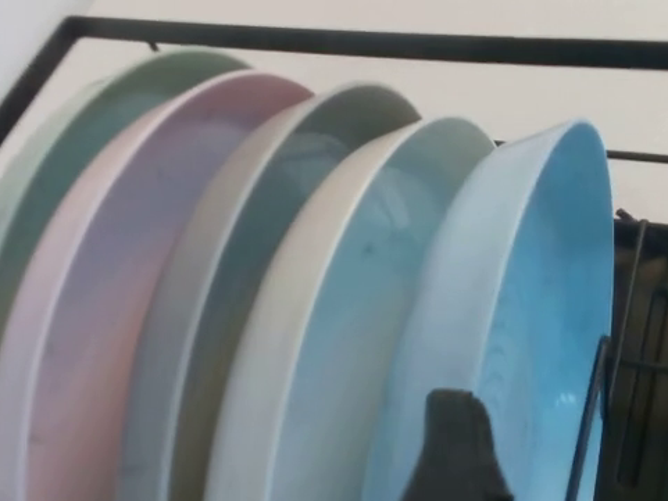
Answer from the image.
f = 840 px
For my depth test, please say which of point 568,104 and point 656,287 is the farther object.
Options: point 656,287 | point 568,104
point 568,104
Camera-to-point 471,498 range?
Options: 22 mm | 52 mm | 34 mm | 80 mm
80 mm
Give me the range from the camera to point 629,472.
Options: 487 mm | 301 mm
301 mm
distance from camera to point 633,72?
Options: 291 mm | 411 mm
411 mm
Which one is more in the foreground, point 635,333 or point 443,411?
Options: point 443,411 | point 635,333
point 443,411
